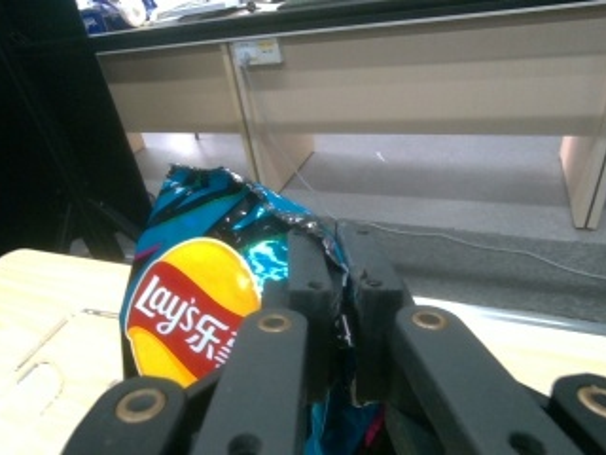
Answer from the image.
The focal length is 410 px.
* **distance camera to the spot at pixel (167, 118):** 1.653 m.
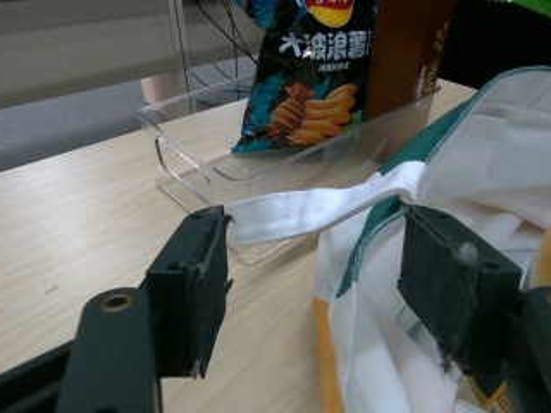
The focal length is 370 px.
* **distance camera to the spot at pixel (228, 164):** 0.397 m.
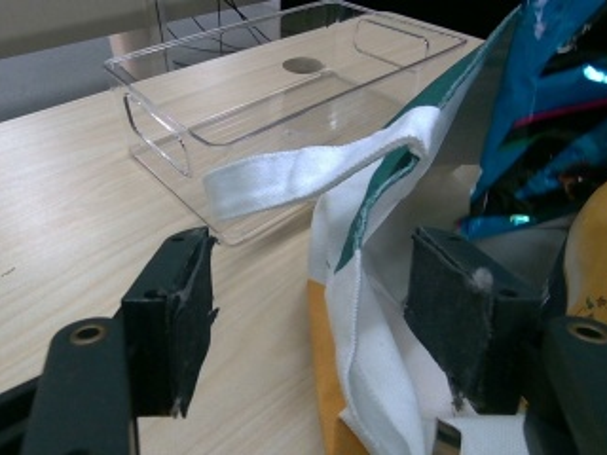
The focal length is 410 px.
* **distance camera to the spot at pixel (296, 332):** 0.226 m.
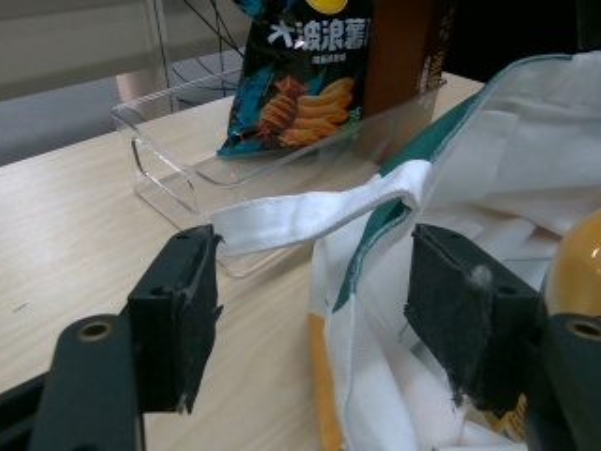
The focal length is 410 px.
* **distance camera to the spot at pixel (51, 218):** 0.322 m.
